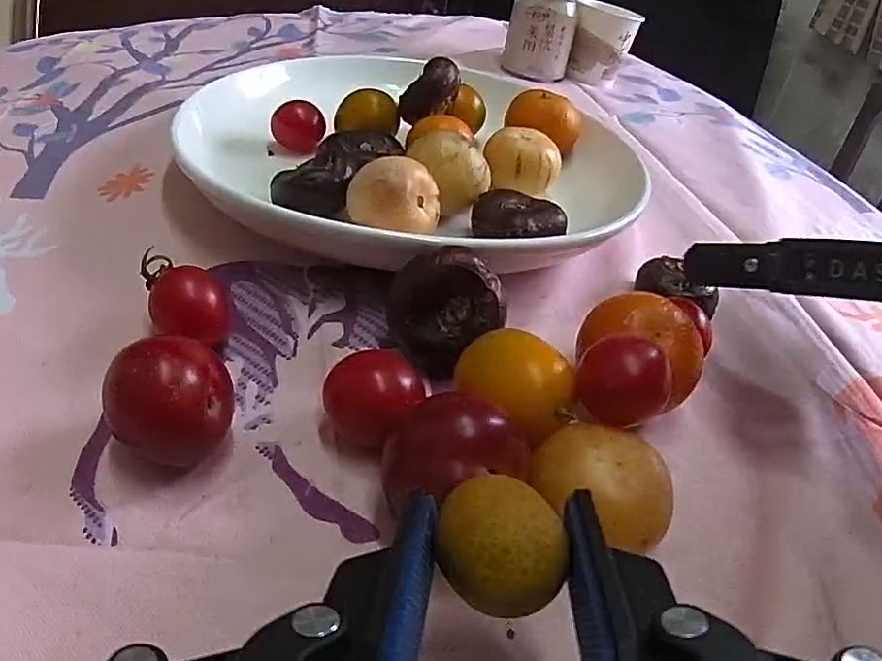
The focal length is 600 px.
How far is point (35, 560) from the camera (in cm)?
12.1
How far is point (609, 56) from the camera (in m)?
0.541
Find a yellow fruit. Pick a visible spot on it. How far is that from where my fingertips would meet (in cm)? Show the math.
Where the fingertips would meet: at (495, 519), depth: about 13.1 cm
Yellow fruit: at (503, 545), depth: about 10.8 cm
Forward = object depth - fingertip depth = 10.8 - 13.1 = -2.3 cm
Right of the fingertips: about 0.1 cm
Down from the fingertips: about -0.1 cm
Distance = sqrt(forward^2 + right^2 + down^2) = sqrt((-2.3)^2 + 0.1^2 + (-0.1)^2) = 2.3 cm
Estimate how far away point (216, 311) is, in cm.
18.8
